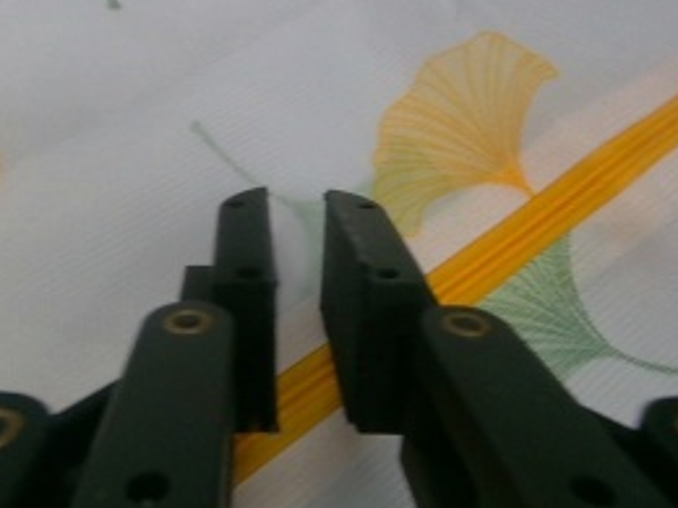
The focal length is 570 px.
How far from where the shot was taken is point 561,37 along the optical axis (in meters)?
0.17

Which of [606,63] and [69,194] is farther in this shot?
[606,63]

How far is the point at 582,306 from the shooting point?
13.5 centimetres

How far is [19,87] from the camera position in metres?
0.13

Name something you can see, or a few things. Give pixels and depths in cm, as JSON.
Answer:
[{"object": "cloth", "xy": [29, 69], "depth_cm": 12.9}]

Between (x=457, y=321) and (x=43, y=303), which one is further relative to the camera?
(x=43, y=303)

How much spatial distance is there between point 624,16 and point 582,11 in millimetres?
14

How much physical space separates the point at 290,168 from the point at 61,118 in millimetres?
56

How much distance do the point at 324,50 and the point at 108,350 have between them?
99 mm

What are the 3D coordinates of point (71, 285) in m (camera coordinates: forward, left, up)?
(0.107, 0.054, -0.006)

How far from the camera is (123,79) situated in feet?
0.44

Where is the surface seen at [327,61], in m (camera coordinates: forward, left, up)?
(0.155, 0.004, 0.052)

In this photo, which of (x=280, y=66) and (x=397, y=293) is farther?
(x=280, y=66)

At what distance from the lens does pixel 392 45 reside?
162 mm

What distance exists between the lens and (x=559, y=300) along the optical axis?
0.13m

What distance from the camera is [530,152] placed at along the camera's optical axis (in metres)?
0.15

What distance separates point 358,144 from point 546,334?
0.201ft

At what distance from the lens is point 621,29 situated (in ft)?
0.59
